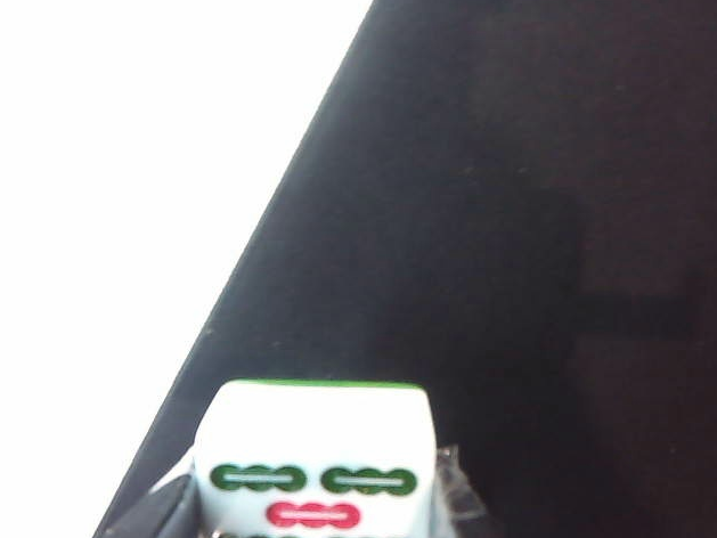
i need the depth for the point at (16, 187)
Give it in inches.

6.7in.

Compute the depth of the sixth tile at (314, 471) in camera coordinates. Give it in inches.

3.6in.

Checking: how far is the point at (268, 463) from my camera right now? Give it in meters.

0.092m.

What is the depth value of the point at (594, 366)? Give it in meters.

0.148m.

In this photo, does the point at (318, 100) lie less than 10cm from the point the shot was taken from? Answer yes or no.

No.

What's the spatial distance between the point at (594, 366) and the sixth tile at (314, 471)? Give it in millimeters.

95mm.

